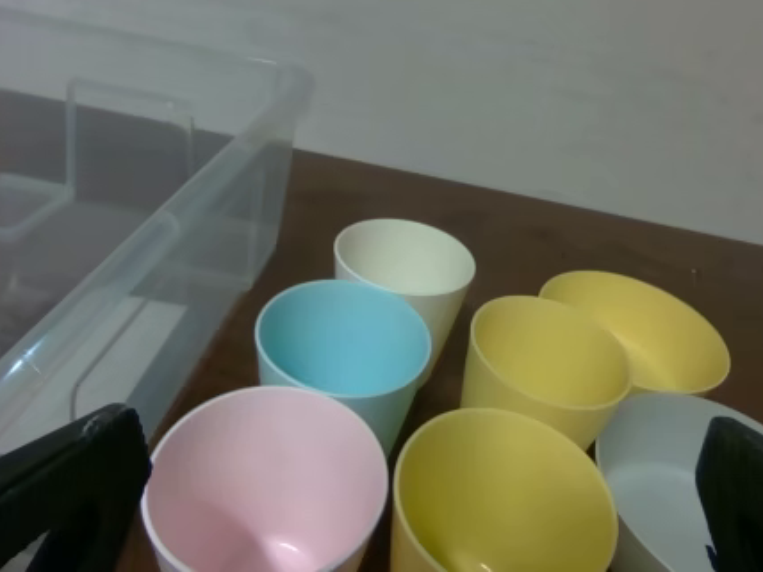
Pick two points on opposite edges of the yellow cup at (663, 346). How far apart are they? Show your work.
True span ~ 10.7 cm
Opposite edges: (587, 270), (707, 390)
Span in the image = sqrt((707 - 587)**2 + (390 - 270)**2) = 170 px
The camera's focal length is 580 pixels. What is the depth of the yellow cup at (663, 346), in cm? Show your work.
Depth = focal length * true span / span in the image = 580 * 10.7 / 170 = 36.5 cm
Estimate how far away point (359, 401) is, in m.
0.221
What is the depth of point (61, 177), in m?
0.455
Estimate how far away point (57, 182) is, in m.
0.456
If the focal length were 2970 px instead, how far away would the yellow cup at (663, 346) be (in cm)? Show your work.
Depth = focal length * true span / span in the image = 2970 * 10.7 / 170 = 186.9 cm
